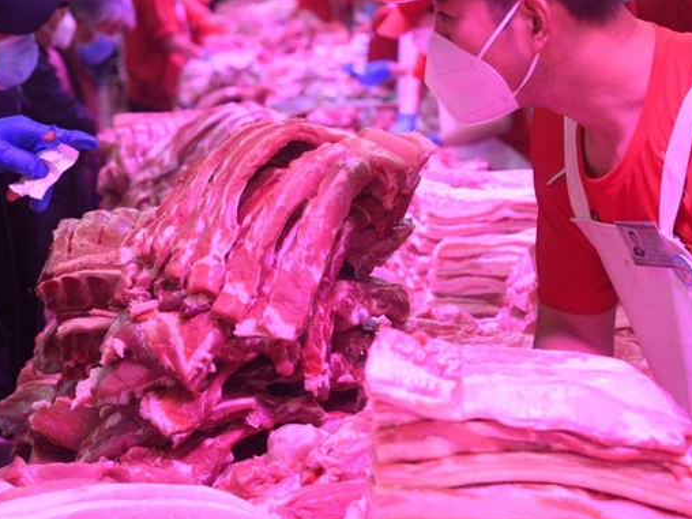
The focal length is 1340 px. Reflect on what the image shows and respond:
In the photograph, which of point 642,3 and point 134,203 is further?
point 642,3

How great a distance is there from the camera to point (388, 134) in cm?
258

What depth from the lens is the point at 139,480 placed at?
218 centimetres

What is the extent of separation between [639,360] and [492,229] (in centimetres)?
103

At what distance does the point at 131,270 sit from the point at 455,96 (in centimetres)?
65

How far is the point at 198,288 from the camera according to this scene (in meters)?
2.23

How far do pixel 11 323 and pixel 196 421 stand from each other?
5.61 feet

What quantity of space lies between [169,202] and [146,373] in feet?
1.27

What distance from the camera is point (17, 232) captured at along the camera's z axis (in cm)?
385

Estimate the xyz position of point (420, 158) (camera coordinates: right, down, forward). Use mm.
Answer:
(137, -187, 2511)

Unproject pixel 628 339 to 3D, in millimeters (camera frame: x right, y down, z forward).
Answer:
(622, 176, 3070)

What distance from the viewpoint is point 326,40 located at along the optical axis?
12766mm

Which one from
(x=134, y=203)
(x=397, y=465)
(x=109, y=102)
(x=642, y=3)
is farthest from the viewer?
(x=109, y=102)

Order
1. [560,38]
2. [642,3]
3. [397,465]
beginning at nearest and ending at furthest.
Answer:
[397,465] → [560,38] → [642,3]

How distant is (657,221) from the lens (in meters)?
2.21

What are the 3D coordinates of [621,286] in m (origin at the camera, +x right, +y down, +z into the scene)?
(0.48, 0.05, 2.40)

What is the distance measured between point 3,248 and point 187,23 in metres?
8.83

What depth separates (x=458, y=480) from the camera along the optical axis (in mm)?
1589

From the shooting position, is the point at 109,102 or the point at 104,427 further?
the point at 109,102

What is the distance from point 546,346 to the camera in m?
2.55

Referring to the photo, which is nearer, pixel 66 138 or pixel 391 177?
pixel 391 177

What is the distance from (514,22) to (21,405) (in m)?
1.27

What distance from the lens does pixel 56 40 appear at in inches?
255
